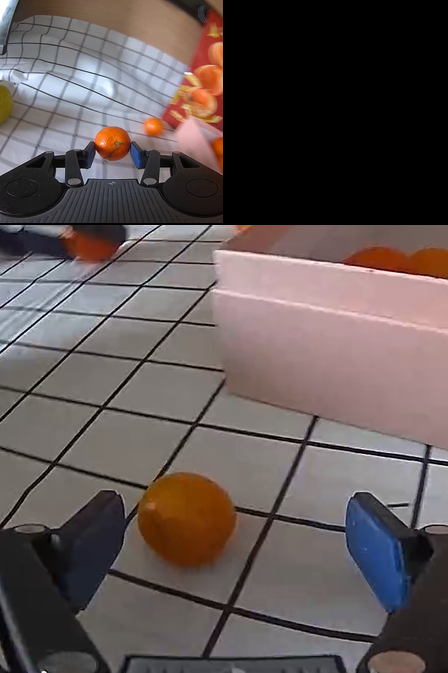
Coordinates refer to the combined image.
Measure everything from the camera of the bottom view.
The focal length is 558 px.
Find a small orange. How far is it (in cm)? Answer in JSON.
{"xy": [185, 518], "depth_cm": 16.0}
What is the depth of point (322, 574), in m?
0.161
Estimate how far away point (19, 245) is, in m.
0.339
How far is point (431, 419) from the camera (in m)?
0.193
